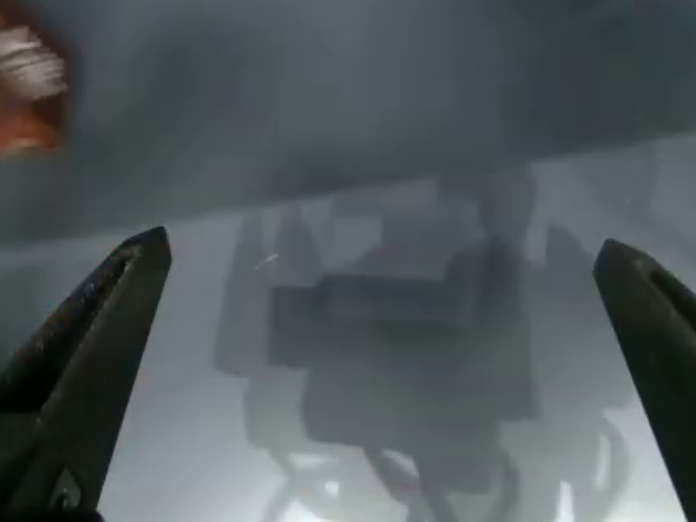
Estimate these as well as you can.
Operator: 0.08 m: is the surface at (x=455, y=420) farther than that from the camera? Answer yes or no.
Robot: yes
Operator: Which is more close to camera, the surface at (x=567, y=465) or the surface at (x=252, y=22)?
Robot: the surface at (x=567, y=465)
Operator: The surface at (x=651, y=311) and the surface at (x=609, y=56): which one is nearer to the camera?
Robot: the surface at (x=651, y=311)
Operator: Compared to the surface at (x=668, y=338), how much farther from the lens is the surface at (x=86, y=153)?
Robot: roughly 0.116 m
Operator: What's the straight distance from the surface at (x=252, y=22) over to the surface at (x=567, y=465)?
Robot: roughly 0.191 m
